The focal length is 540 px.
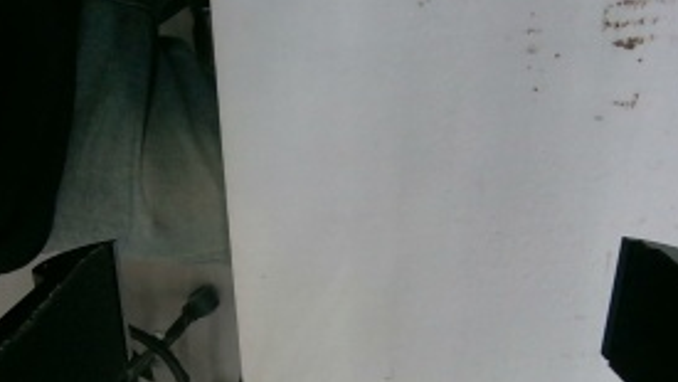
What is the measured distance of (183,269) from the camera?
1.037 meters

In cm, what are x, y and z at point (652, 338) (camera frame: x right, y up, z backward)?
(5.1, -2.4, -8.9)

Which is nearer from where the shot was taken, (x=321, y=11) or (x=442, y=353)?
(x=321, y=11)

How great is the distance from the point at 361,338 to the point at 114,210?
0.735ft

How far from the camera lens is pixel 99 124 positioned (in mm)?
413

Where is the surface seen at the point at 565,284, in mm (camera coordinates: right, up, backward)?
(143, -60, -343)

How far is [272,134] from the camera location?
32.6 centimetres

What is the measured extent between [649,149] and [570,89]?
0.198ft

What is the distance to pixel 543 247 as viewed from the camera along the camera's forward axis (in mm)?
339

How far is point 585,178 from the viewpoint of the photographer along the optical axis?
0.332 metres

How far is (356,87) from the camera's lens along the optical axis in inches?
12.66

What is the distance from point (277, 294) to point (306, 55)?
0.492 feet

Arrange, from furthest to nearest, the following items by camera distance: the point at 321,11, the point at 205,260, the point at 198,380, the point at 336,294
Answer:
the point at 198,380 → the point at 205,260 → the point at 336,294 → the point at 321,11

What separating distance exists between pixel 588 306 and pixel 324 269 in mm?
170

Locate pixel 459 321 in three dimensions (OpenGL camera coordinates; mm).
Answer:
(78, -85, -347)

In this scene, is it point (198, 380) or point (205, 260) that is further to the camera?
point (198, 380)

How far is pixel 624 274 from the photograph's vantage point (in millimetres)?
96

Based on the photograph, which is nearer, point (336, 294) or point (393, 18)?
point (393, 18)

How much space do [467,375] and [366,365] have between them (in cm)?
6.7

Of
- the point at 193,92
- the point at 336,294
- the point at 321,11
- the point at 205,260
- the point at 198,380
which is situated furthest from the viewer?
the point at 198,380

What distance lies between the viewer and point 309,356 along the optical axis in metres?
0.352

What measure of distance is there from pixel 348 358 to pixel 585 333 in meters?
0.154

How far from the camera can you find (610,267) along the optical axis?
1.120ft
